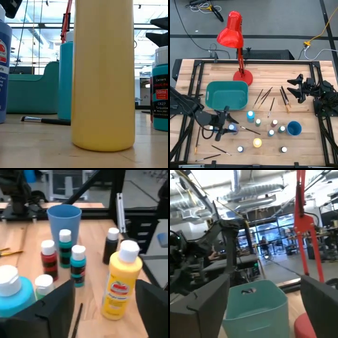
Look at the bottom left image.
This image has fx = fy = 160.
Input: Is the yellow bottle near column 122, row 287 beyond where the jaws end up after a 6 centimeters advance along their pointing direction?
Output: yes
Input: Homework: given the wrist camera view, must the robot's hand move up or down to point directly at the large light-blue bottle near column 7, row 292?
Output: down
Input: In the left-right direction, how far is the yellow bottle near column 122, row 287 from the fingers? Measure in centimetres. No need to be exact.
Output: right by 4 centimeters
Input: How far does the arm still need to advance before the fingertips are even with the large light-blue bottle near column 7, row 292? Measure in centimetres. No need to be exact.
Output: around 5 centimeters
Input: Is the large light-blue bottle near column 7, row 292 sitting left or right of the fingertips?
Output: left
